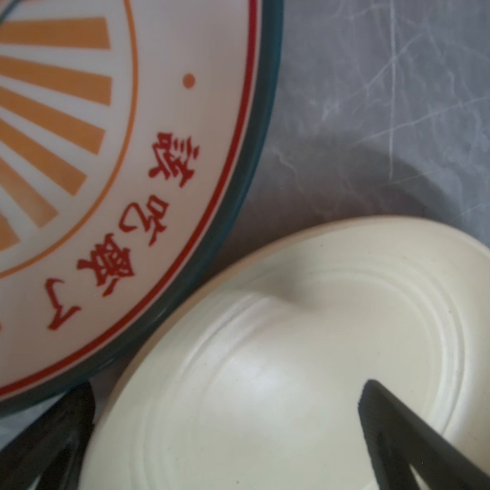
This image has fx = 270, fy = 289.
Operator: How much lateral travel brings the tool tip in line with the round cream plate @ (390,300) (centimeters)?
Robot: Right 7.3 centimeters
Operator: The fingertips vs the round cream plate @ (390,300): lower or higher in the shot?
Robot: Lower
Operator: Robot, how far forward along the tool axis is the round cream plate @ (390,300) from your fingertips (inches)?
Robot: 1.4 inches
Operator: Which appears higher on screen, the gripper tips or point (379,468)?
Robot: The gripper tips
